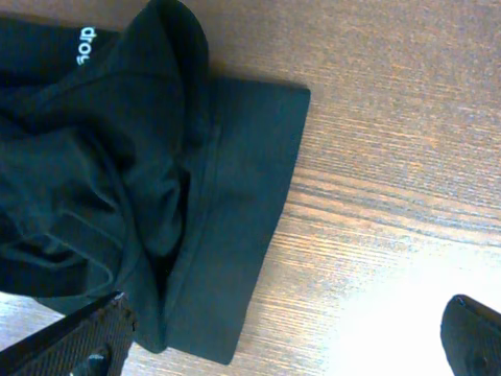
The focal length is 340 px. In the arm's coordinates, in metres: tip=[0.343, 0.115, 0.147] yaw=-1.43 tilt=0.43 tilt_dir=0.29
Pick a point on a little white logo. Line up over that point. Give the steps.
Little white logo: at (89, 36)
Where the gripper would land: (302, 233)
Gap right in the image ~ -0.154 m
Gap up in the image ~ 0.143 m
Image right, in the arm's axes = (cos(yaw), sin(yaw)) = (cos(-1.43), sin(-1.43)) = (0.140, -0.990)
Image up, in the arm's axes = (-sin(yaw), cos(yaw)) = (0.990, 0.140)
Move = gap right * image right + gap up * image up = -0.154 * (0.140, -0.990) + 0.143 * (0.990, 0.140) = (0.120, 0.172) m
New position = tip + move = (0.343, 0.115) + (0.120, 0.172) = (0.463, 0.287) m
Length of the move = sqrt(0.120**2 + 0.172**2) = 0.210 m
Lined up already (within 0.02 m)? 0.210 >= 0.02, so no
